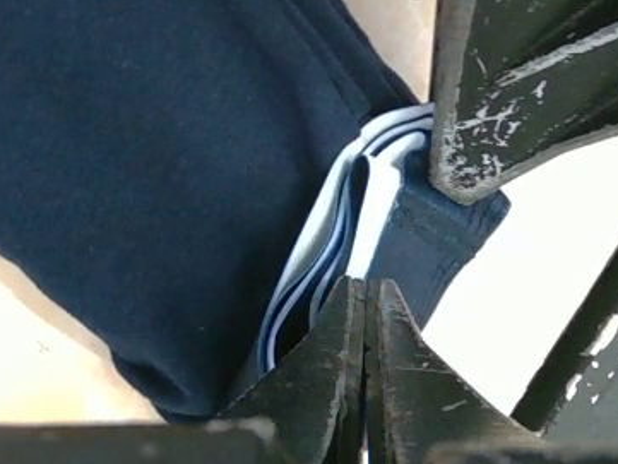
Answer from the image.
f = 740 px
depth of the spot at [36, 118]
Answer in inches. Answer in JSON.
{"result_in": 6.1}
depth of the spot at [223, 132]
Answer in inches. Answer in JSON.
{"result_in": 6.4}
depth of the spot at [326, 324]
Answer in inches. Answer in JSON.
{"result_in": 4.6}
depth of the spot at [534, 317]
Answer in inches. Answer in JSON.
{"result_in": 8.0}
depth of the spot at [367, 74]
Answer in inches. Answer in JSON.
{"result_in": 6.9}
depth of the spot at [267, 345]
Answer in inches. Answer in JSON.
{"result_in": 5.9}
